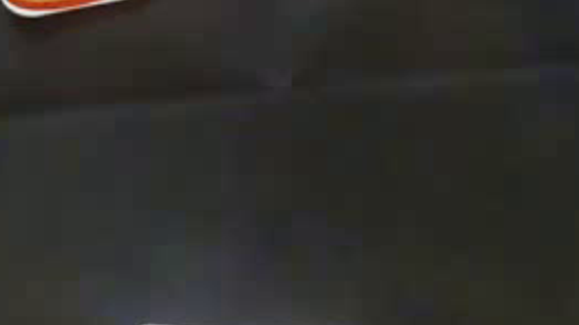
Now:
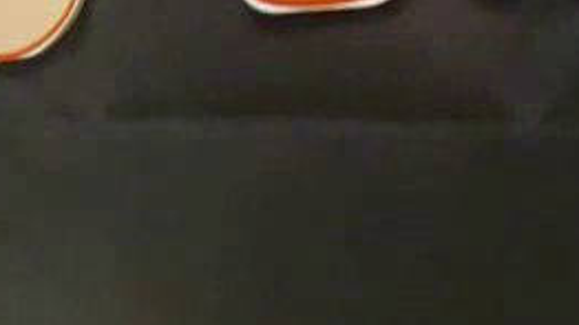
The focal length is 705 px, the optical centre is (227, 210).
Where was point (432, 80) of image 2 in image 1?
[187, 60]
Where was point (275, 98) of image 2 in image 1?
[46, 94]
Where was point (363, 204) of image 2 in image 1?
[143, 180]
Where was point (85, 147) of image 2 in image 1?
out of view
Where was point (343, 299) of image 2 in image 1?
[143, 268]
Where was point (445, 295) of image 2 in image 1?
[234, 250]
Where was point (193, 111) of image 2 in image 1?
out of view
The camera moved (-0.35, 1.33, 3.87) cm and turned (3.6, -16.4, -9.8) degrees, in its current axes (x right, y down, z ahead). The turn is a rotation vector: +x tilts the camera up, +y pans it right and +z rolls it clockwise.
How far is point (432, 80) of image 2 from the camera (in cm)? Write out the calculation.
Same point in image 1: (187, 60)
Lens distortion: too large to triangulate
Depth by eye: about 39.2 cm
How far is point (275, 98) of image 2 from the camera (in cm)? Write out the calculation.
Same point in image 1: (46, 94)
Lens distortion: too large to triangulate
Depth by eye: about 45.3 cm
